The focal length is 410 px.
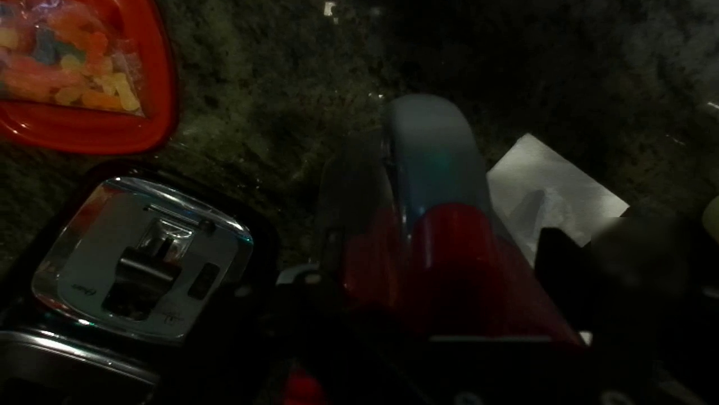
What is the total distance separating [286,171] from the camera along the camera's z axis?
1.269 ft

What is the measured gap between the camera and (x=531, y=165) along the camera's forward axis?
0.389 m

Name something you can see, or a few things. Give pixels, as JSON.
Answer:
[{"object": "grey curved handle", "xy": [438, 157]}]

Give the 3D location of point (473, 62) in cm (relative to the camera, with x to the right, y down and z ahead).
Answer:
(9.2, -11.6, 33.9)

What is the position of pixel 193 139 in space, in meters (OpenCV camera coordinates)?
(-0.150, -0.057, 0.366)

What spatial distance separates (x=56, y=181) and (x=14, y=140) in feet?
0.170

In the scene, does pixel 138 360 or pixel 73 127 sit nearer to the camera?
pixel 138 360

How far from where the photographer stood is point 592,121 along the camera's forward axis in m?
0.369

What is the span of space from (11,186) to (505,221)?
0.476m

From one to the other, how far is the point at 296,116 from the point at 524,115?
201 mm

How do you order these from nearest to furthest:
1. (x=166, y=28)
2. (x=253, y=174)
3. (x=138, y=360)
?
(x=138, y=360), (x=166, y=28), (x=253, y=174)

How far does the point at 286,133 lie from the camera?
1.203 feet

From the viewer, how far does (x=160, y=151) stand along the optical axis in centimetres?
37.1

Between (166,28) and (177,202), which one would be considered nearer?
(166,28)

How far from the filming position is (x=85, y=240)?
0.284 m

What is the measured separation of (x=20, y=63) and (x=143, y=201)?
12.9 centimetres

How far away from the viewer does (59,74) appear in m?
0.312

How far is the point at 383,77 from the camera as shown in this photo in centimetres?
34.4
